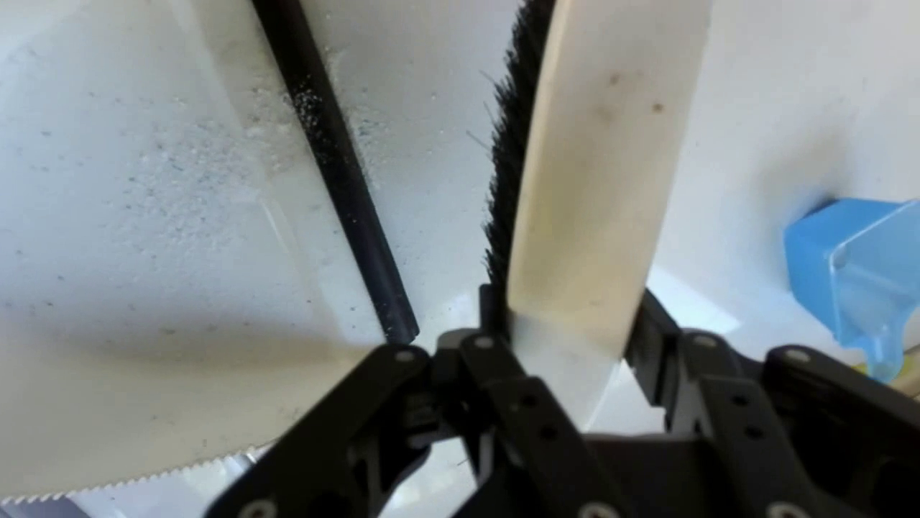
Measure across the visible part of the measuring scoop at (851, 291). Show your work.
True size ≈ 9.0 cm
Opposite edges: (851, 198), (851, 348)
Size in the image = 348 - 198 = 150 px
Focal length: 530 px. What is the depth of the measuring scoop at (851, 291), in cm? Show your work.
Depth = focal length × true size / size in the image = 530 × 9.0 / 150 = 31.8 cm
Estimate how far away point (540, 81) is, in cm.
12.5
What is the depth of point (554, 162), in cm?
13.1
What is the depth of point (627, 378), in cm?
34.4
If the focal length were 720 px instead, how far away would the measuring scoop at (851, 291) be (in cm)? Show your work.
Depth = focal length × true size / size in the image = 720 × 9.0 / 150 = 43.2 cm
